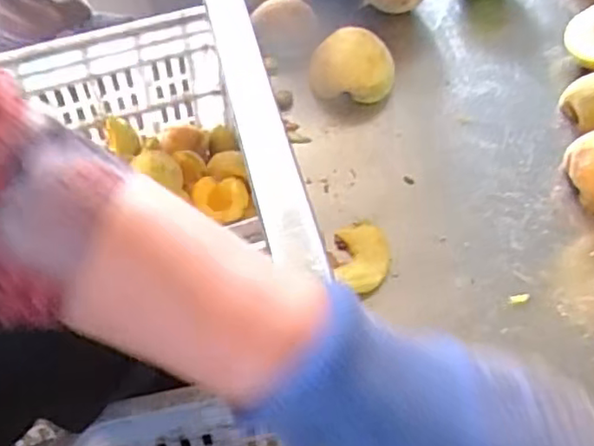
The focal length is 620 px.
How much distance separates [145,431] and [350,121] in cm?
27.6

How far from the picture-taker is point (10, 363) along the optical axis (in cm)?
38.0

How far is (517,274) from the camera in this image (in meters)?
0.371

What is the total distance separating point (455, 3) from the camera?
55.2 centimetres

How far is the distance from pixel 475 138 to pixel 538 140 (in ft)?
0.150

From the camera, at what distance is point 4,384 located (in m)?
0.383

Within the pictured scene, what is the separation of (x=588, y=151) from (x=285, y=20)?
0.244 meters

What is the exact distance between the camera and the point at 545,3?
1.837 ft

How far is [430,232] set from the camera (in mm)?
388

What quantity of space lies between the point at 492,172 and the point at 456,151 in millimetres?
29

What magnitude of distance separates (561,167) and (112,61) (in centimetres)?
54.6

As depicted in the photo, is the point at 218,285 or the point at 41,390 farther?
the point at 41,390

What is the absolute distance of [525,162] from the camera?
0.430m

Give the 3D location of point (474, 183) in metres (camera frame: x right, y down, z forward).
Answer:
(0.118, -0.026, 0.417)

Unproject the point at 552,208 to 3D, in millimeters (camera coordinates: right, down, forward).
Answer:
(166, -9, 406)

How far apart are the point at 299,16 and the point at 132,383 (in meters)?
0.304

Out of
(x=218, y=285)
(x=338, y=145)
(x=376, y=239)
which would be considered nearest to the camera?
(x=218, y=285)

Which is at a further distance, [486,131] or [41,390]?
[486,131]

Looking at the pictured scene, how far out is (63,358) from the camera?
1.284 feet

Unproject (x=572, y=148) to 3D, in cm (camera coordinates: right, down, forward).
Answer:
(18.4, -4.9, 41.7)

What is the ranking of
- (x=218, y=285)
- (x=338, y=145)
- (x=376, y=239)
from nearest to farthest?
(x=218, y=285) < (x=376, y=239) < (x=338, y=145)

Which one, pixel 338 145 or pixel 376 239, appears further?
pixel 338 145

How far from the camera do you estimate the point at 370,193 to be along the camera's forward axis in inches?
16.08
